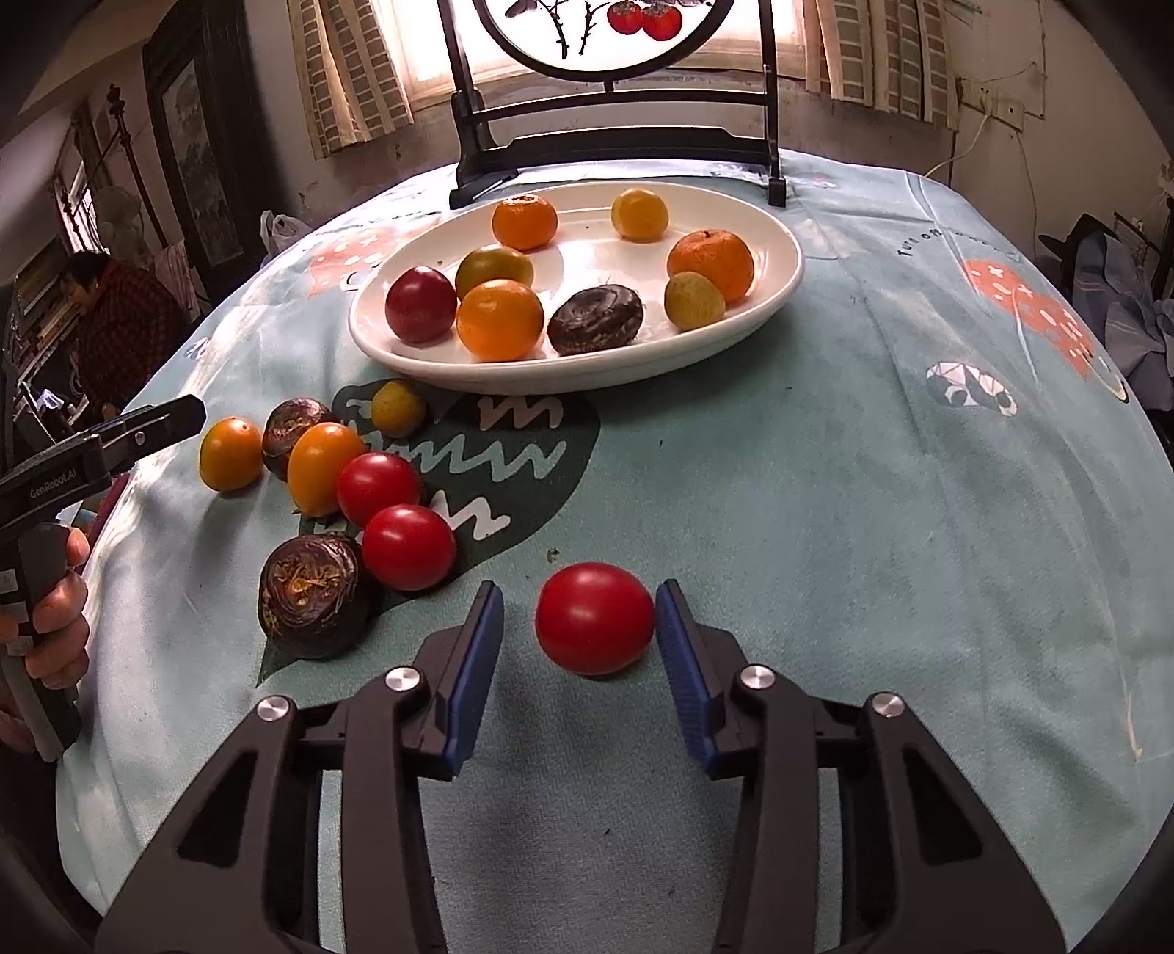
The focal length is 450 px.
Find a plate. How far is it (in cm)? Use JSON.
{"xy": [585, 256], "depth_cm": 27.5}
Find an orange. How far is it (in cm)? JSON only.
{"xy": [499, 316], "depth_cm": 17.9}
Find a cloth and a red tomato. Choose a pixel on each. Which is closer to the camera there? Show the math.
Cloth: pixel (894, 492), depth ≈ 13.6 cm
Red tomato: pixel (593, 617), depth ≈ 10.5 cm
Comparison: 10.5 < 13.6
Closer: red tomato
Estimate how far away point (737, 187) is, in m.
0.375
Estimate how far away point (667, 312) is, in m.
0.195
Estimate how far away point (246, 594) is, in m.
0.149
